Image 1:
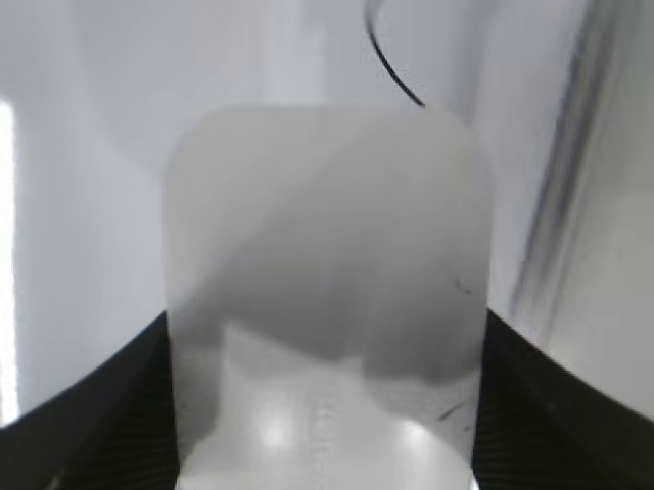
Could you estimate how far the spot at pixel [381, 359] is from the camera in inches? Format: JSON {"result_in": 3.8}
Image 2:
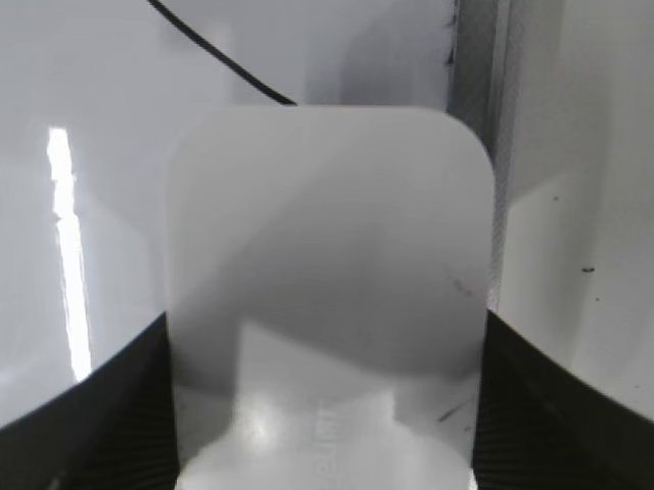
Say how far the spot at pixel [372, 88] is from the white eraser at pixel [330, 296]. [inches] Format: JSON {"result_in": 2.5}
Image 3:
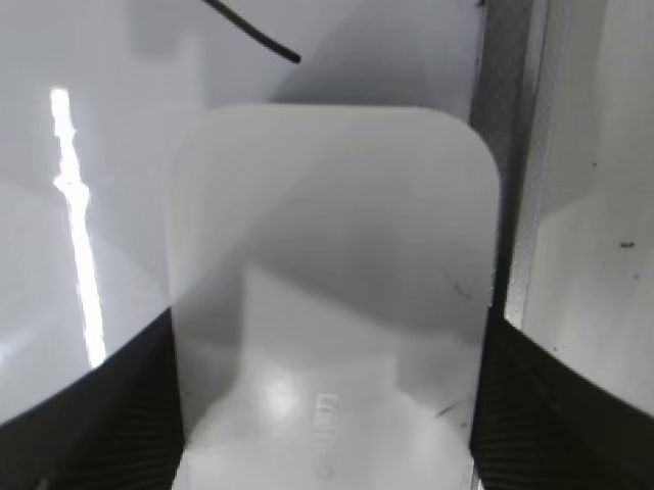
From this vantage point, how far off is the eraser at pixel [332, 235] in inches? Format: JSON {"result_in": 3.6}
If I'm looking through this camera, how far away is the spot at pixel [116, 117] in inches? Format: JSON {"result_in": 5.0}
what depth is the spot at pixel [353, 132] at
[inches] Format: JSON {"result_in": 3.5}
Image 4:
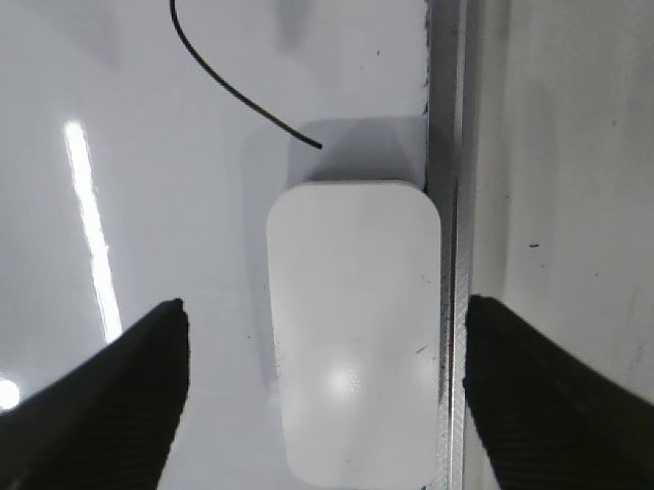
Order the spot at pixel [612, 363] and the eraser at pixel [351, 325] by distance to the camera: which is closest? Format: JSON {"result": "eraser at pixel [351, 325]"}
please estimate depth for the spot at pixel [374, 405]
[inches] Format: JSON {"result_in": 7.7}
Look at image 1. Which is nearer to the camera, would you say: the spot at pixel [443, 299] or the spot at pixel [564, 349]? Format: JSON {"result": "spot at pixel [443, 299]"}
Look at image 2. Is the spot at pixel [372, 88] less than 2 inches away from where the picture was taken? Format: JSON {"result": false}
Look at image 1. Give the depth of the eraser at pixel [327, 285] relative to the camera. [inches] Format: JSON {"result_in": 3.7}
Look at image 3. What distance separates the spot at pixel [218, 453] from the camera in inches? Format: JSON {"result_in": 4.0}
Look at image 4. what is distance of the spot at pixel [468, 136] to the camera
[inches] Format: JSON {"result_in": 7.4}
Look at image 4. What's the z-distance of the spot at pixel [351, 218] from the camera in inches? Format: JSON {"result_in": 6.9}
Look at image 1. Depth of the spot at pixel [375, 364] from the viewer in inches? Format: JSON {"result_in": 3.8}
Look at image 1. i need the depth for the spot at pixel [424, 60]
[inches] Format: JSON {"result_in": 8.4}
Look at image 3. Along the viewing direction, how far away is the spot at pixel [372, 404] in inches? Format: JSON {"result_in": 3.9}
